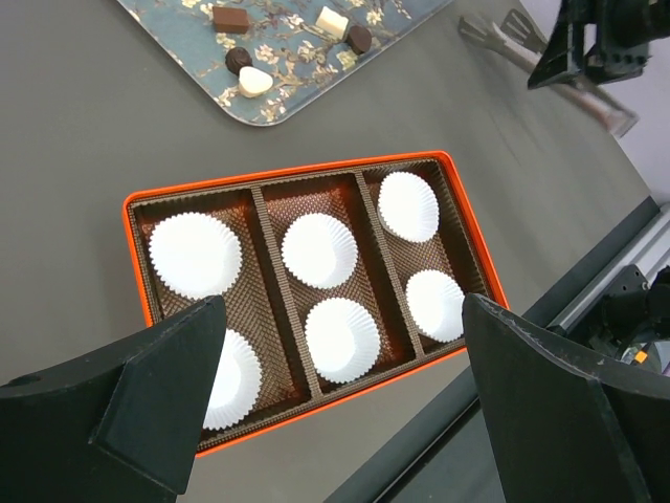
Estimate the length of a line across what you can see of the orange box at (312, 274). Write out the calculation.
Real span ≈ 20.3 cm
Endpoints: (273, 171), (358, 394)
Span in pixels = sqrt((358 - 273)^2 + (394 - 171)^2) = 239 px
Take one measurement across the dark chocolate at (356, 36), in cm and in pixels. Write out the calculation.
Real span ≈ 3.1 cm
Endpoints: (349, 29), (368, 48)
Span in pixels = sqrt((368 - 349)^2 + (48 - 29)^2) = 27 px
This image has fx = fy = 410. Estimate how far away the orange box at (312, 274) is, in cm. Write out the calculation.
Depth = focal length * real span / span in pixels = 410 * 20.3 / 239 = 34.8 cm
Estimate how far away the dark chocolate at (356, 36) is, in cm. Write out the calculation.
Depth = focal length * real span / span in pixels = 410 * 3.1 / 27 = 47.1 cm
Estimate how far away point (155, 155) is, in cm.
37.7
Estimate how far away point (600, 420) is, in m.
0.068
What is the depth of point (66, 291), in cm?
32.1
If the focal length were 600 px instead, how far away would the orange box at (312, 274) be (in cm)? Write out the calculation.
Depth = focal length * real span / span in pixels = 600 * 20.3 / 239 = 51.0 cm
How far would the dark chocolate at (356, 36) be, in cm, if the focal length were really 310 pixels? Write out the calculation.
Depth = focal length * real span / span in pixels = 310 * 3.1 / 27 = 35.6 cm
